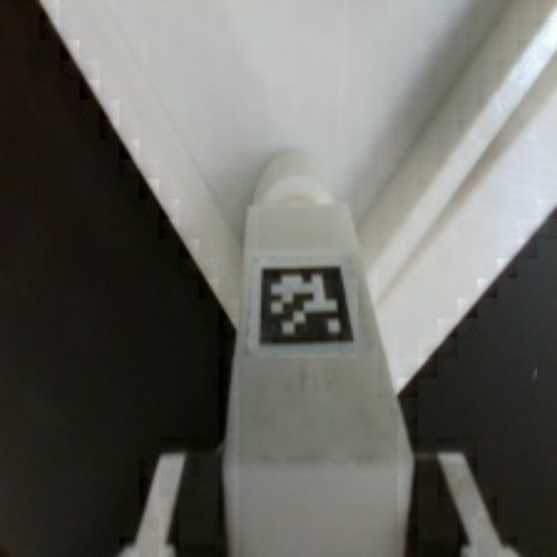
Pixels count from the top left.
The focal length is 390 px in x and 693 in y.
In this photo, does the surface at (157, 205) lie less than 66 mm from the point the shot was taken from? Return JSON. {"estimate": false}
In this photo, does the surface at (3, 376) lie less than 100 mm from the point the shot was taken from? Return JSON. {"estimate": false}
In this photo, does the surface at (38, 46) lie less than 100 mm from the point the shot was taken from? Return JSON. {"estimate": false}
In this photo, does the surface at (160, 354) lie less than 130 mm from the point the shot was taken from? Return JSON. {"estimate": false}
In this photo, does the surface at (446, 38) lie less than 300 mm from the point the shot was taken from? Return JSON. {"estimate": true}
